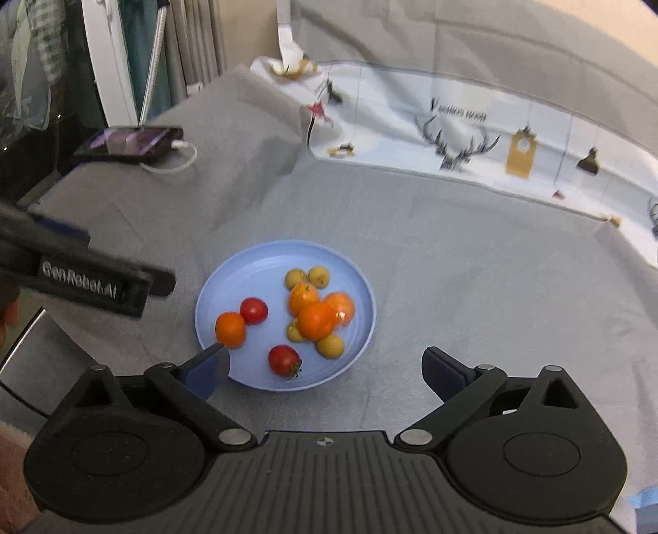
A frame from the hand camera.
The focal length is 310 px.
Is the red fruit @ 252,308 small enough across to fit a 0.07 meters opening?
yes
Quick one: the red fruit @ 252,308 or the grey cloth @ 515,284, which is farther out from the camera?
the grey cloth
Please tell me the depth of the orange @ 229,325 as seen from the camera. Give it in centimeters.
30.0 centimeters
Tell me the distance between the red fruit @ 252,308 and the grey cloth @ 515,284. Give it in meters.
0.356 meters
